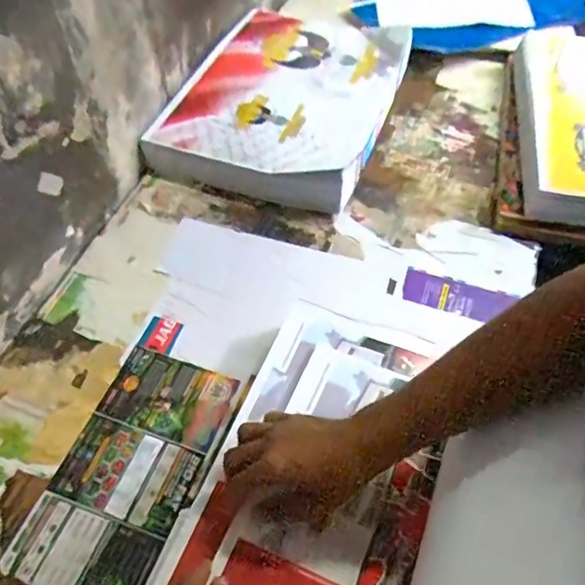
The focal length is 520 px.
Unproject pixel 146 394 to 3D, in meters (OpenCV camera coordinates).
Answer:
(-0.173, 0.122, 0.620)

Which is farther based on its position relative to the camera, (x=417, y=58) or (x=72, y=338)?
(x=417, y=58)

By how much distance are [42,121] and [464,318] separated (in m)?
0.575

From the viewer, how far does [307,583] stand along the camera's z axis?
443 mm

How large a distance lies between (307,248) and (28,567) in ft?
1.649

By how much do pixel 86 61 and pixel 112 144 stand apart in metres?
0.116

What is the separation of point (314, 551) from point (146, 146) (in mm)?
636

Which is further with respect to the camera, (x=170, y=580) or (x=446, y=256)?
(x=446, y=256)

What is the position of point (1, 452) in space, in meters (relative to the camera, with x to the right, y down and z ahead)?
(-0.320, 0.177, 0.576)

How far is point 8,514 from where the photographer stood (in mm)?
539

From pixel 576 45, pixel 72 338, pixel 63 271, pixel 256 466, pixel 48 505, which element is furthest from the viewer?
pixel 576 45

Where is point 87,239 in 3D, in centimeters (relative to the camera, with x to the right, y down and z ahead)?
(-29.1, -7.5, 75.3)

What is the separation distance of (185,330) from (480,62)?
32.52 inches

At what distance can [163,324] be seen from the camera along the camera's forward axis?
67.9 cm

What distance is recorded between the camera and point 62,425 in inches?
23.51

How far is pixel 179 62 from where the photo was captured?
34.18 inches

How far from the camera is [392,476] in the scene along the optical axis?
457 millimetres

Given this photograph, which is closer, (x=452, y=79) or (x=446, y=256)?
(x=446, y=256)

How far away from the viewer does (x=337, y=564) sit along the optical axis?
0.450 metres

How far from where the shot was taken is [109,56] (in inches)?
28.04

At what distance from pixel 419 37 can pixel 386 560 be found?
3.401 feet

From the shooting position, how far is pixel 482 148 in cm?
91.1

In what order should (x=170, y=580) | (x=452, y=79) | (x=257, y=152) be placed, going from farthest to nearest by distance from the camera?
(x=452, y=79)
(x=257, y=152)
(x=170, y=580)
